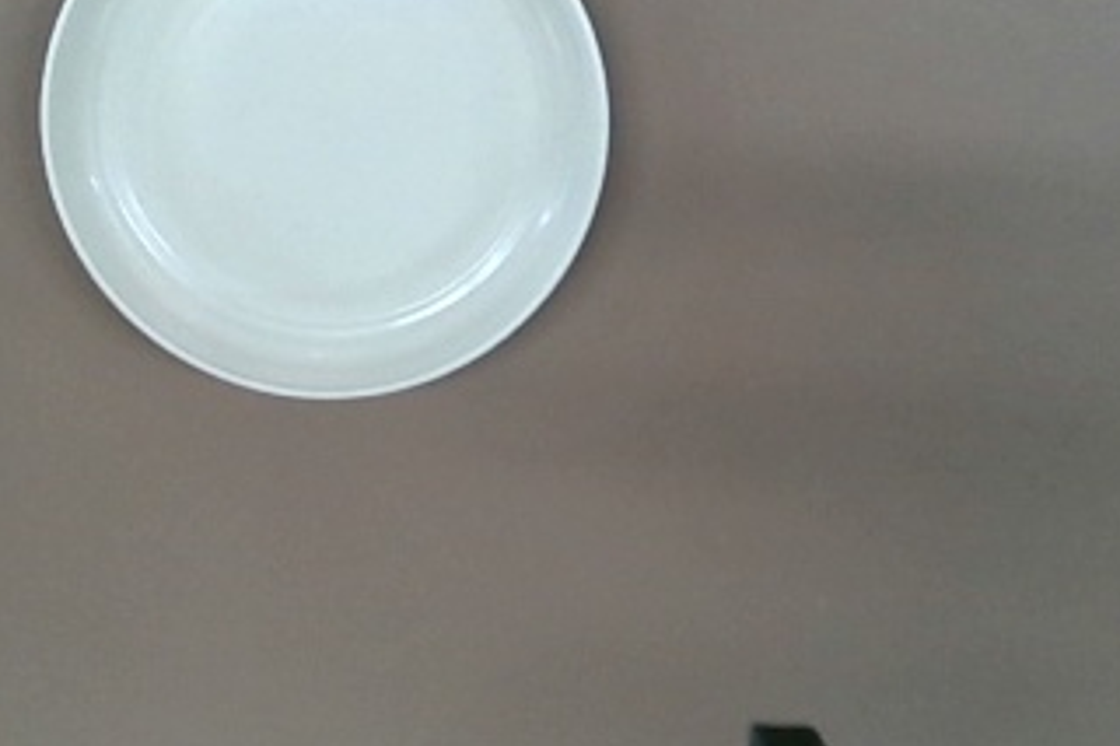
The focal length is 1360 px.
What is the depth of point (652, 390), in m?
0.530
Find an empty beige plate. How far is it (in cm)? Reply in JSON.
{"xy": [327, 117], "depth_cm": 49.5}
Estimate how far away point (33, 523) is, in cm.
54.1
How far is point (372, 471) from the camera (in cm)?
53.7
